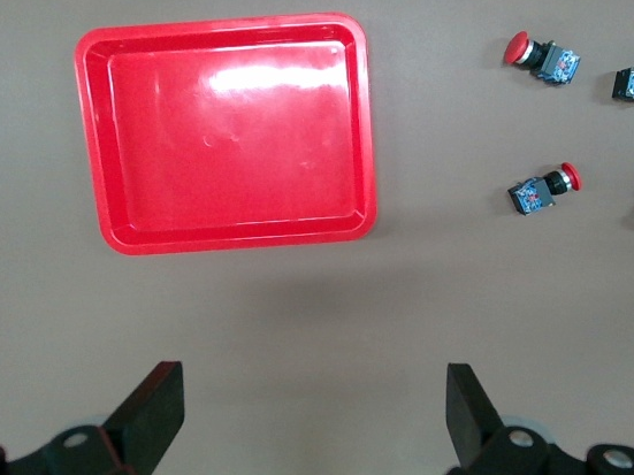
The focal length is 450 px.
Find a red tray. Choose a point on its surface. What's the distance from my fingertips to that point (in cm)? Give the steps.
Where the fingertips would meet: pixel (316, 372), depth ≈ 16.4 cm
Red tray: pixel (229, 127), depth ≈ 54.2 cm
Forward = object depth - fingertip depth = 54.2 - 16.4 = 37.8 cm
Right of the fingertips ≈ -12.9 cm
Down from the fingertips ≈ -15.6 cm
Distance = √(forward² + right² + down²) = √(37.8² + (-12.9)² + (-15.6)²) = 42.9 cm
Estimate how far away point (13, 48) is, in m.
0.524
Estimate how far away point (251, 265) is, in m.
0.571
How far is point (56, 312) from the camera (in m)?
0.576
